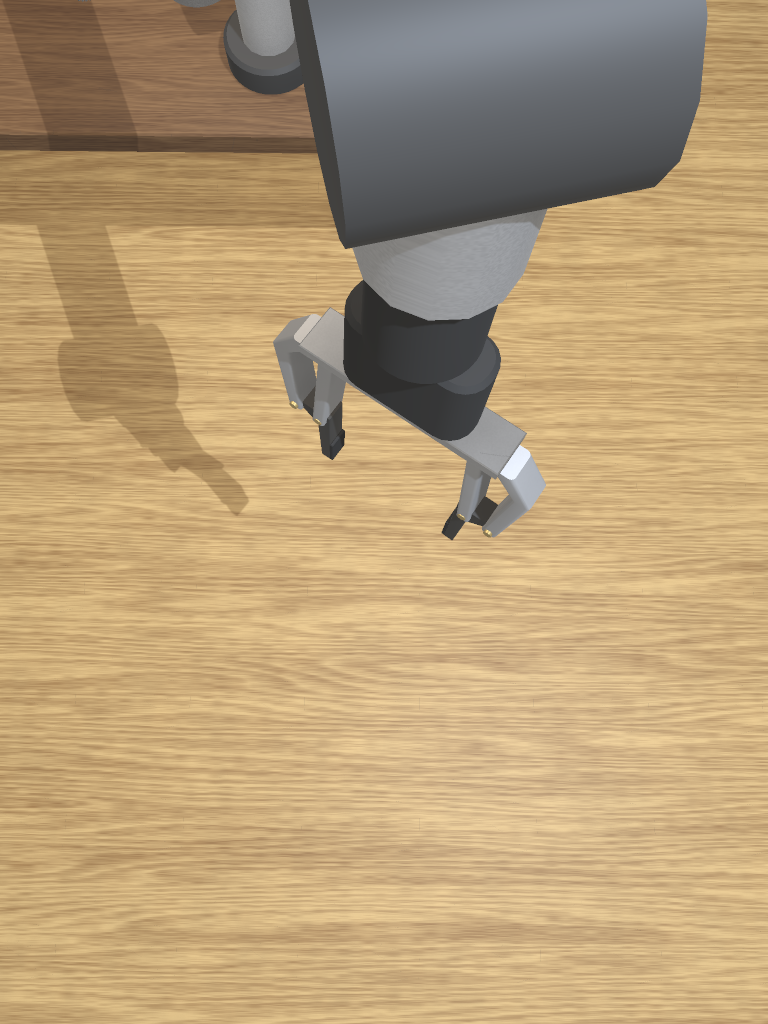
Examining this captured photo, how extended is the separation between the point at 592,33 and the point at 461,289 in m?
0.082

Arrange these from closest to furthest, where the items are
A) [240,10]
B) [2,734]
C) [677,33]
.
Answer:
[677,33] < [240,10] < [2,734]

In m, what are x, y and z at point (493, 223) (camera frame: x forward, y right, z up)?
(0.214, 0.027, 0.071)

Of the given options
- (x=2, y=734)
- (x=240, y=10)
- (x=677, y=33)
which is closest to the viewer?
(x=677, y=33)

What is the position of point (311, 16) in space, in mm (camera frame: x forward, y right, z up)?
(162, -13, 92)

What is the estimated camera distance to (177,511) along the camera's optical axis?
141.3 cm

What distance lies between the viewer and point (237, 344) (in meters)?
1.473

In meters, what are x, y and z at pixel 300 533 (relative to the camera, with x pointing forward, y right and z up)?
(1.406, -0.135, -0.035)

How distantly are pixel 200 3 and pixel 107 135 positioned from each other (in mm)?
174

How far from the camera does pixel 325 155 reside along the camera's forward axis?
0.203 m

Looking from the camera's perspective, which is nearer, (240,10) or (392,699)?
(240,10)

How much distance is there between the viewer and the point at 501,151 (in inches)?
7.05

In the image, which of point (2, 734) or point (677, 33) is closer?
point (677, 33)

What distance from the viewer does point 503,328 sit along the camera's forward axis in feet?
4.858

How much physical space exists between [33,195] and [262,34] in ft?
2.840

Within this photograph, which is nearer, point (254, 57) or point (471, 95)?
point (471, 95)

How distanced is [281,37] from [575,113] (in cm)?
77.4

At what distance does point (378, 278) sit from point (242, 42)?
29.09 inches

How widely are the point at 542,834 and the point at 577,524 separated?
481mm

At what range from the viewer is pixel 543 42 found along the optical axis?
0.547ft

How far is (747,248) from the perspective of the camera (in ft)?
4.964

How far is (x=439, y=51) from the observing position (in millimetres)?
165

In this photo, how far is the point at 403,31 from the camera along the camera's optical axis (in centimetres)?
16.4
